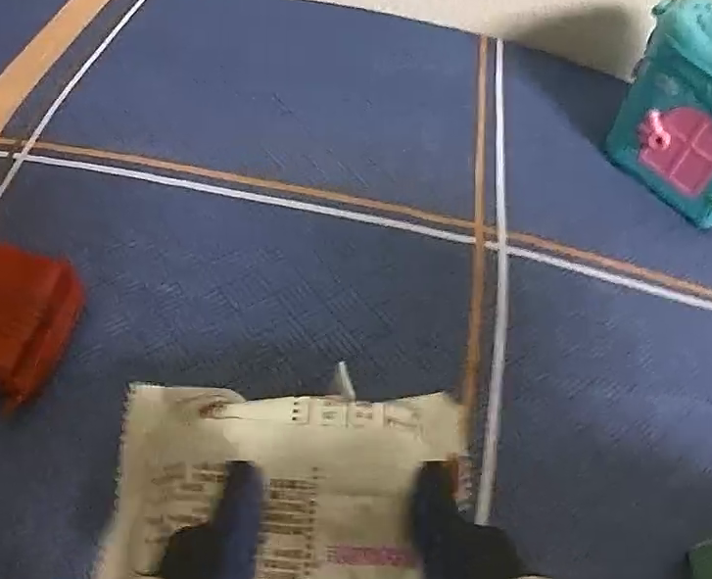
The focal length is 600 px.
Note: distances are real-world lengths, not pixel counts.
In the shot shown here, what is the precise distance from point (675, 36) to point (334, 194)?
6.37 inches

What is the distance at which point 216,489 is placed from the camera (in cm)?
12.7

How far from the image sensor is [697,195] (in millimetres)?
252

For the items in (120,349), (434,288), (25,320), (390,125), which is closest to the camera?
(25,320)

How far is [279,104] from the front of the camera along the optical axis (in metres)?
0.26

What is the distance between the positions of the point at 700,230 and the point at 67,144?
0.29m

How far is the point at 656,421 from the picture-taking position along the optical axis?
198 mm

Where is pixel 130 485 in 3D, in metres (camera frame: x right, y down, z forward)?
(-0.057, 0.049, 0.139)

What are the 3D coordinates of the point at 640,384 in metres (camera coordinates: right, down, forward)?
(0.107, 0.034, 0.205)

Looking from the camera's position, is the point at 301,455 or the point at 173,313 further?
the point at 173,313

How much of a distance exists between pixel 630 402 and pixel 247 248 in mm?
150

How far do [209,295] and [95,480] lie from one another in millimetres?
73

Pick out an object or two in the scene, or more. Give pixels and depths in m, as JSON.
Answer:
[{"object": "beige snack packet", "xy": [295, 506], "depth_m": 0.122}, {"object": "blue table", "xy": [236, 261], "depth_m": 0.209}]

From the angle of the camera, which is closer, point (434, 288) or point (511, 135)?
point (434, 288)

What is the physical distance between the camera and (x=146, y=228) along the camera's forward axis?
0.21m

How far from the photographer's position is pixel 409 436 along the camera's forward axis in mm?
135

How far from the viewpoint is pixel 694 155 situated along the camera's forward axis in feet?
0.79

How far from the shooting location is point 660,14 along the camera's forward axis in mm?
225
